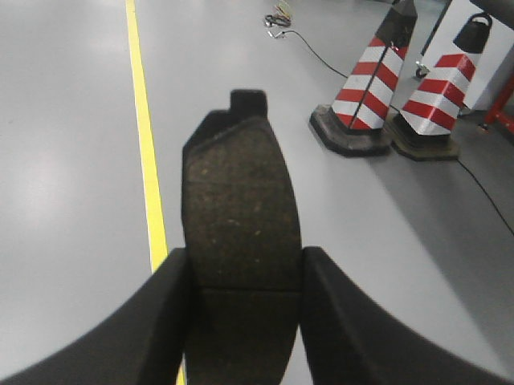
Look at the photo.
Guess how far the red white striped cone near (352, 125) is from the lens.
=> The camera sees the red white striped cone near (352, 125) at a depth of 192 centimeters.
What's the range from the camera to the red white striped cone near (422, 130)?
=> The scene depth at the red white striped cone near (422, 130) is 201 centimeters.
